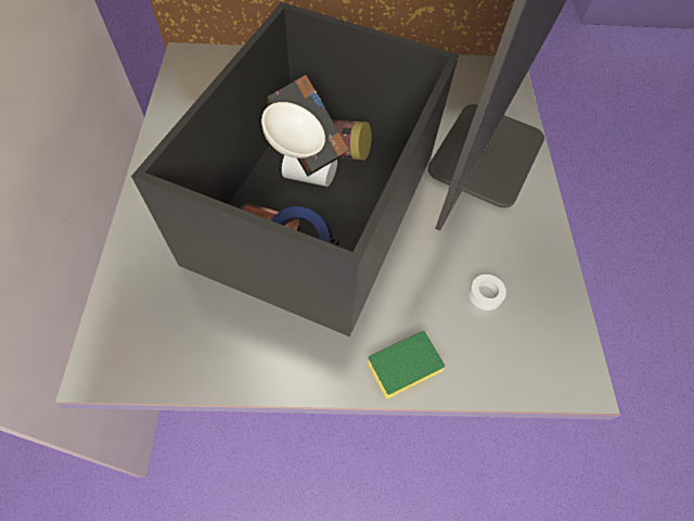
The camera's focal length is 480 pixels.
Pixel <547, 107> is farther from the camera than the bowl at <293, 130> by 146 cm.
The monitor at <512, 134> is farther from the camera than pixel <396, 356> by 25 cm.
Pixel <178, 93> is farther from the camera than the sponge at <406, 364> by 29 cm.
